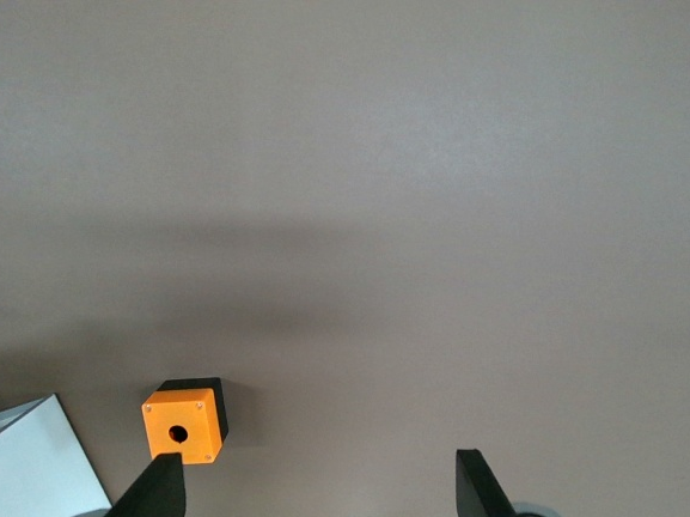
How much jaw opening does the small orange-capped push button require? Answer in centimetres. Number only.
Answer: 9
